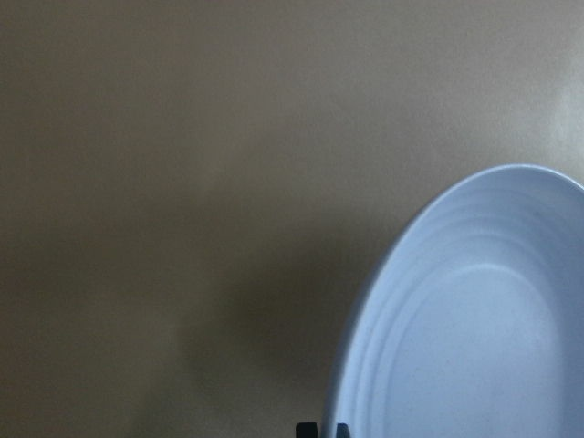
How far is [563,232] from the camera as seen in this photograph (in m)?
0.21

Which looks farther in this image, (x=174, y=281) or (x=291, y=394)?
(x=291, y=394)

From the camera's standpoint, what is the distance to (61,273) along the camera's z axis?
0.18 m

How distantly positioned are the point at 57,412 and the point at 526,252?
0.23m

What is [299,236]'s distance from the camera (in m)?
0.22

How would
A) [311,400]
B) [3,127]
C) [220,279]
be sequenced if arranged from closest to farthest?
[3,127]
[220,279]
[311,400]

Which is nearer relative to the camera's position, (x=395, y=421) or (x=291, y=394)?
(x=395, y=421)

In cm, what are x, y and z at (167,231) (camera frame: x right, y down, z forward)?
(-5.7, 0.4, 19.3)

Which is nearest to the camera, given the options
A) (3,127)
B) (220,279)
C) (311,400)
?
(3,127)

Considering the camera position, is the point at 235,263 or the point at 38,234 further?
the point at 235,263

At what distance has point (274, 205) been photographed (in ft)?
0.69

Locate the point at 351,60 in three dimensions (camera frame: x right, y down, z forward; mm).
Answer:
(31, -84, 222)

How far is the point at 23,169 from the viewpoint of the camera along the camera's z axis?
171mm

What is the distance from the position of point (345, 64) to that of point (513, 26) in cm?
12.4

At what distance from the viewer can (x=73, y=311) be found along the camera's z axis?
18.1 cm

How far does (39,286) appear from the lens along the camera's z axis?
0.577 feet

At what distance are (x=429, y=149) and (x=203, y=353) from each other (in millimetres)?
166

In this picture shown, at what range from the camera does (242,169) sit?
204mm

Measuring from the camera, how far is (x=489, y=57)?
0.26 meters

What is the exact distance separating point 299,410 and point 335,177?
0.411 ft

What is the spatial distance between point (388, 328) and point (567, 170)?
0.20 m

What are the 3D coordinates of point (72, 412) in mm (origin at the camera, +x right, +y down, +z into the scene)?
(-96, 83, 184)

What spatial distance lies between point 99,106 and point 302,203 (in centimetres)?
10.3
